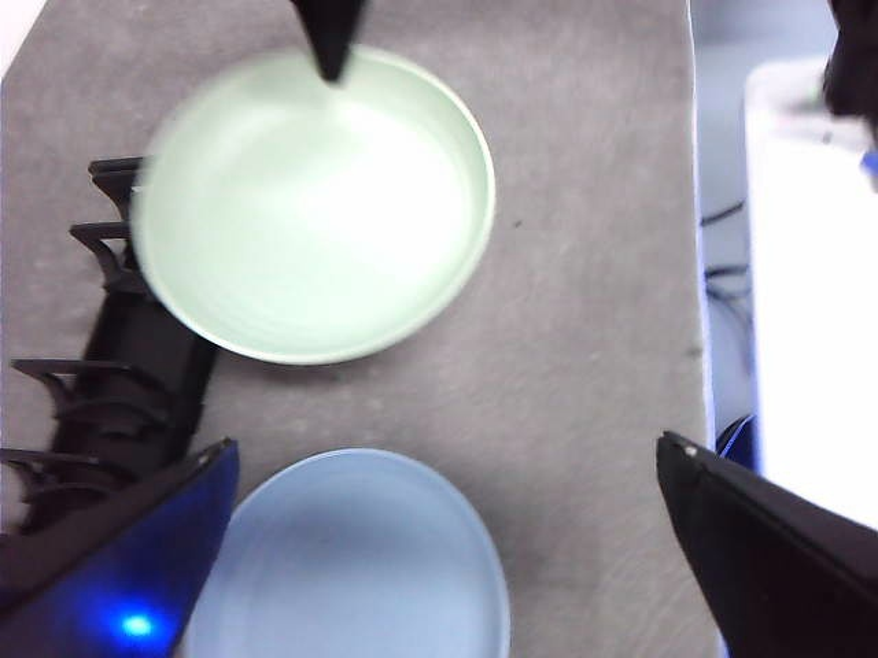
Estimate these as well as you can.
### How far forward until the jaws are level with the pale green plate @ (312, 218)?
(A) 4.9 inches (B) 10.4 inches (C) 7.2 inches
(B)

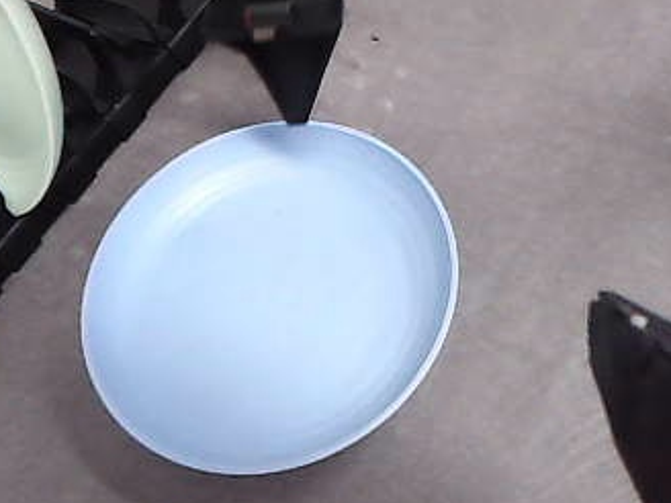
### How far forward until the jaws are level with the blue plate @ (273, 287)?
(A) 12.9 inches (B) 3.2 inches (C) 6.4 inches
(A)

